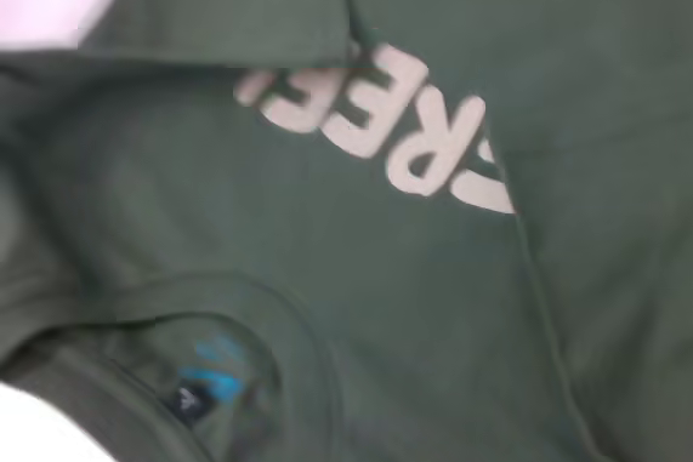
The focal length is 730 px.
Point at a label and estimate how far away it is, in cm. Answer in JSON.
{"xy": [200, 392], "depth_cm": 31.5}
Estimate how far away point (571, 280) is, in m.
0.27
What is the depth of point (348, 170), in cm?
33.2
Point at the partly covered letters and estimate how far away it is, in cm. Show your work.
Pixel: (388, 127)
Opposite edges: (371, 157), (420, 62)
Size in pixels = √((420 − 371)² + (157 − 62)²) = 107 px
Physical size ≈ 5.0 cm
Depth = focal length × physical size ÷ size in pixels = 730 × 5.0 ÷ 107 = 34.1 cm
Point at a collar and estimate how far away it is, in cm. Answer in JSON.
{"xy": [308, 353], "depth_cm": 30.2}
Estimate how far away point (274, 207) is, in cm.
34.1
